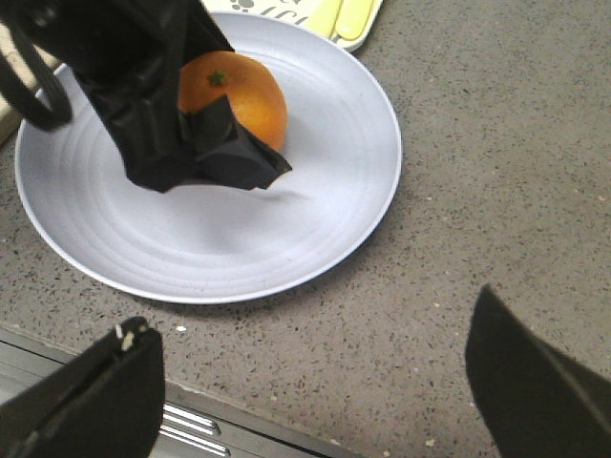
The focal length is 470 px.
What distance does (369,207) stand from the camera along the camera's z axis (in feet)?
0.910

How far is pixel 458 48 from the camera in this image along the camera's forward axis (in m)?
0.393

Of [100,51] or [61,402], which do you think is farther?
[100,51]

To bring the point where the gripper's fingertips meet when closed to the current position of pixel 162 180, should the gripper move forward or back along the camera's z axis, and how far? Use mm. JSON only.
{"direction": "forward", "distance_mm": 91}

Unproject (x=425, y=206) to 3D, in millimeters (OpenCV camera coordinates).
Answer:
(80, -7, 306)

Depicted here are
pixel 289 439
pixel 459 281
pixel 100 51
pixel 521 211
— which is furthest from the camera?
pixel 521 211

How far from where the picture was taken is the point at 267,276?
0.260 m

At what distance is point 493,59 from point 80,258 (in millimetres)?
342

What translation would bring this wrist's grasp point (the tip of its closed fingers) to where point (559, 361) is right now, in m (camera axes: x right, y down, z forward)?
(0.044, -0.006, -0.031)

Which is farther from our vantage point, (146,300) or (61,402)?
(146,300)

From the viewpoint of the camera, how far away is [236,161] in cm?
22.5

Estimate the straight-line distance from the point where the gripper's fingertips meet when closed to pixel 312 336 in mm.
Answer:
141

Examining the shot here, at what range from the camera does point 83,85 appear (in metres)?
0.198

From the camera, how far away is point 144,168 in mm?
195

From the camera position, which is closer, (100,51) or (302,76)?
(100,51)

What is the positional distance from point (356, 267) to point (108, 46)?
0.173m

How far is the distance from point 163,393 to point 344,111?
0.251 metres

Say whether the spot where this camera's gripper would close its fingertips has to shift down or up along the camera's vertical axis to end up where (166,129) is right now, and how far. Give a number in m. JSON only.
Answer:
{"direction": "up", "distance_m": 0.068}

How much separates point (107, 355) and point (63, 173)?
0.237 m

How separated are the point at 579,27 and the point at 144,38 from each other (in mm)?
405

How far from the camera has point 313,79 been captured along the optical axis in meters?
0.344

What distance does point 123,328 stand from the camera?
0.343 ft

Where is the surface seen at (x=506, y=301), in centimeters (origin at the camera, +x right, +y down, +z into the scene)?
(11.8, 4.8, 27.4)

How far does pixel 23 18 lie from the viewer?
0.553ft

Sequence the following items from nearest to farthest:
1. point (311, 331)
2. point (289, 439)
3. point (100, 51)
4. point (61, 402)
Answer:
point (61, 402)
point (100, 51)
point (289, 439)
point (311, 331)

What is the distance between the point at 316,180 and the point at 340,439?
153mm

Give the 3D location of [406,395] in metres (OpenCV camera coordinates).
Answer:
(0.053, 0.091, 0.241)
